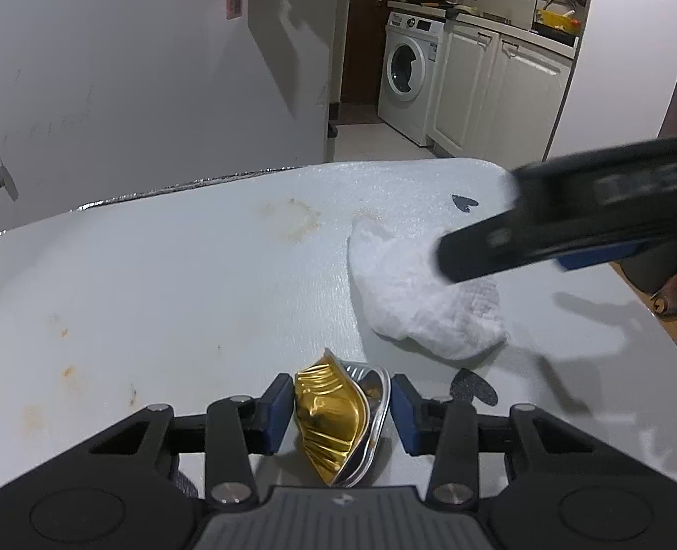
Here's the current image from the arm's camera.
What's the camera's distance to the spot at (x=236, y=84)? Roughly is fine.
Approx. 50 centimetres
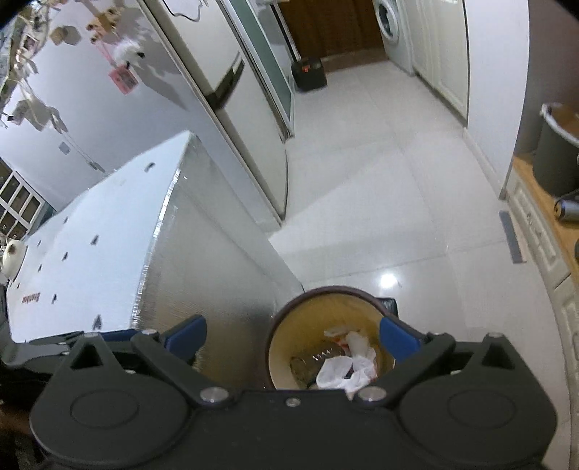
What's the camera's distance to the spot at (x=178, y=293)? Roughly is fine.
Approx. 36 centimetres
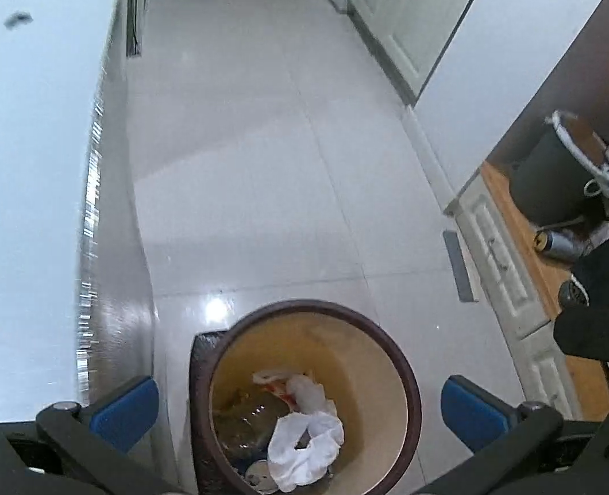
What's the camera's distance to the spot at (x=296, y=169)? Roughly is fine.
Approx. 130 centimetres
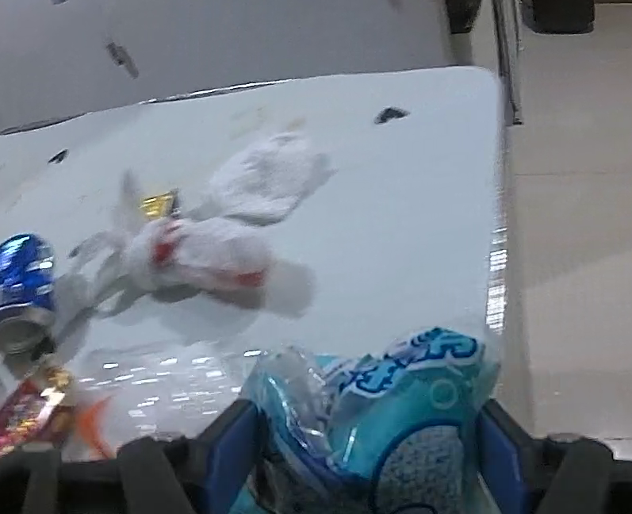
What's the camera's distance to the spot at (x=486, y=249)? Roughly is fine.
Approx. 38 centimetres
